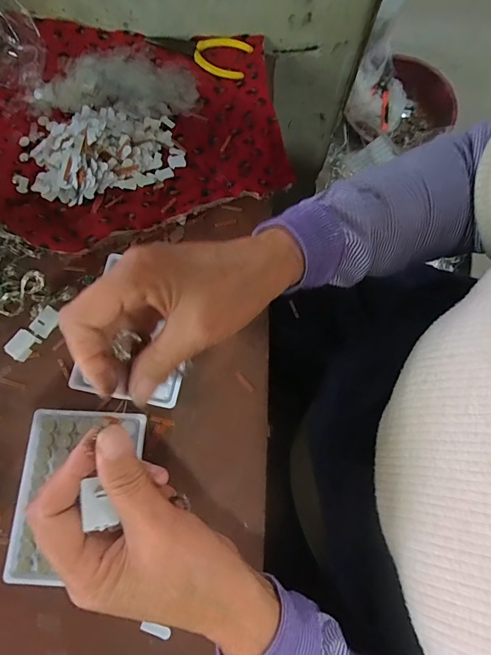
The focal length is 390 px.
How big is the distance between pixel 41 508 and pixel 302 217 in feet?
0.730

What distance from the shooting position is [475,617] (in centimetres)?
19.4

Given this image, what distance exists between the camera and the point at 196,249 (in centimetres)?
22.4

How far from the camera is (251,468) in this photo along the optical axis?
337mm

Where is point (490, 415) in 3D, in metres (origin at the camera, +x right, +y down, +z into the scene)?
(0.134, 0.048, 0.212)

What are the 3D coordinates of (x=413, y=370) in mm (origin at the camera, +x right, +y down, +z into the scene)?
(117, 30, 269)

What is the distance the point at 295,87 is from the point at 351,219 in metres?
0.362

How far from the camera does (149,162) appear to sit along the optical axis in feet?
1.330

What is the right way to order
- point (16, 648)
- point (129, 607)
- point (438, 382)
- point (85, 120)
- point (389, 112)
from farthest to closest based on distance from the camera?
point (389, 112)
point (85, 120)
point (16, 648)
point (438, 382)
point (129, 607)

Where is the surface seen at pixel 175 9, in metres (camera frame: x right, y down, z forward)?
(-0.078, -0.351, 0.428)

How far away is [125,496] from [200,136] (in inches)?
14.23

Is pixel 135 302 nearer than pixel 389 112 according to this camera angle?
Yes

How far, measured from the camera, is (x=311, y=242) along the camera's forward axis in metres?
0.249

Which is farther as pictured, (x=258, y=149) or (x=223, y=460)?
(x=258, y=149)

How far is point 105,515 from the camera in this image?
0.212 meters

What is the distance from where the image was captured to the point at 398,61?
1.309 m

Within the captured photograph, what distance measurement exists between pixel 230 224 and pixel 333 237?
0.164m

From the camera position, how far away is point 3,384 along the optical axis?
1.150 feet

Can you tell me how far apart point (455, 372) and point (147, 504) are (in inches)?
7.64

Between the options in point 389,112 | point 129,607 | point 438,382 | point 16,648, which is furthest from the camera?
point 389,112

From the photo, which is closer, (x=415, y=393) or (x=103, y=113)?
(x=415, y=393)

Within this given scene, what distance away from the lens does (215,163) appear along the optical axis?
405mm

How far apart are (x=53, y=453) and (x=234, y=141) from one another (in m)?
0.348
